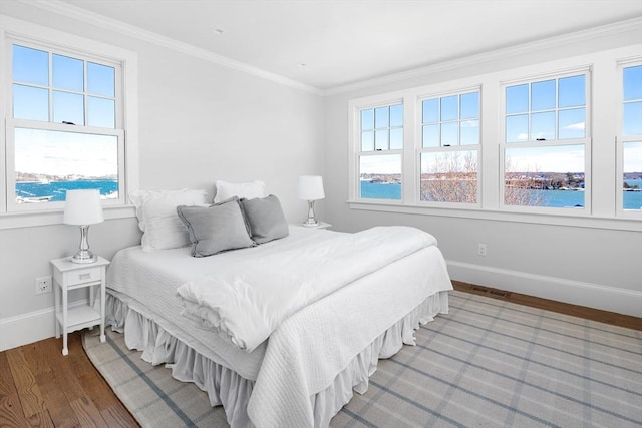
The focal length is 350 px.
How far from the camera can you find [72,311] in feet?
8.80

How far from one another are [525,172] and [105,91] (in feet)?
13.6

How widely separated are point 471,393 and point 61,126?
3.48 metres

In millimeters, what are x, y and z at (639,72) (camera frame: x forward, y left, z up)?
(3094, -2809, 1248)

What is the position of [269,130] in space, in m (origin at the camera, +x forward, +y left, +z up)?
(4.44, 0.65, 1.05)

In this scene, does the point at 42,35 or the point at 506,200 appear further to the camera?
the point at 506,200

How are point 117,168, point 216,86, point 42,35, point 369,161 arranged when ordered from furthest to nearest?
point 369,161 → point 216,86 → point 117,168 → point 42,35

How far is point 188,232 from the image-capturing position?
2996mm

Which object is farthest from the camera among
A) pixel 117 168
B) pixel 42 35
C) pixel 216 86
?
pixel 216 86

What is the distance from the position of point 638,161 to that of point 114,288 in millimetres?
4559

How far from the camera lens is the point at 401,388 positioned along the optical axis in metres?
2.06

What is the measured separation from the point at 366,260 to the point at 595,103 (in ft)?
8.97

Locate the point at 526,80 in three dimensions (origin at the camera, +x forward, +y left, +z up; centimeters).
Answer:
(360, -211, 137)

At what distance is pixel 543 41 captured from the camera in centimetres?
339

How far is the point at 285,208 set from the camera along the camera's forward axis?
15.4 ft

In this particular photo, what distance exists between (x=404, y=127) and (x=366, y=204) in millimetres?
1140

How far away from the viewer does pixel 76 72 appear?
289cm

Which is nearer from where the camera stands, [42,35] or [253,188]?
[42,35]

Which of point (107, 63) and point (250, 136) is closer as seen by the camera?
point (107, 63)

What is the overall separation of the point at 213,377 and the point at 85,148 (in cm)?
227

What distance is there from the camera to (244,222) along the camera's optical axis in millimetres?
3131

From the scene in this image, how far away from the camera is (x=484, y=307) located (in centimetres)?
331

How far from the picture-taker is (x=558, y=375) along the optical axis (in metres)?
2.19
